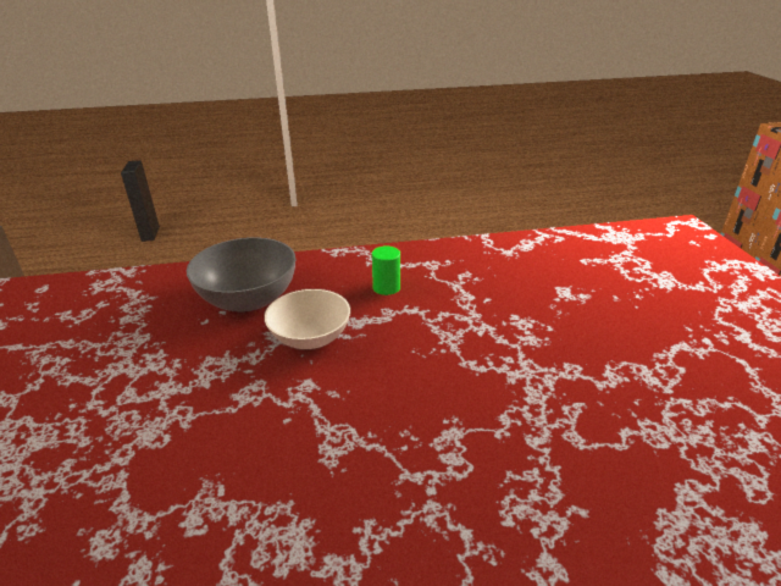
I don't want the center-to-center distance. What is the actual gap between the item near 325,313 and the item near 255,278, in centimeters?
1.4
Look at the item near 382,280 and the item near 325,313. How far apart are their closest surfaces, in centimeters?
9.2
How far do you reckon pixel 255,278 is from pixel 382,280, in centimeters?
23.7
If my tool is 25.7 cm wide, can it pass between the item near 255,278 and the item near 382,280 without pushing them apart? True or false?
false
